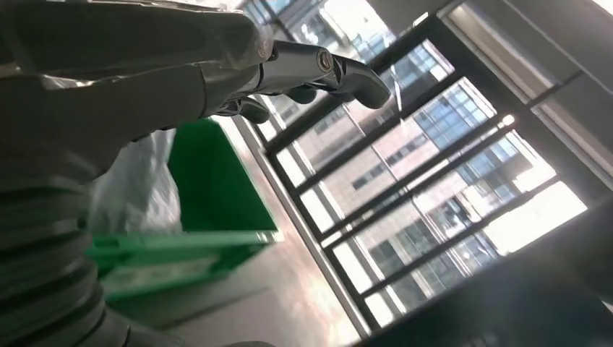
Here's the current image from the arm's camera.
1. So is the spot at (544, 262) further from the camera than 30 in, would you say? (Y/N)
N.
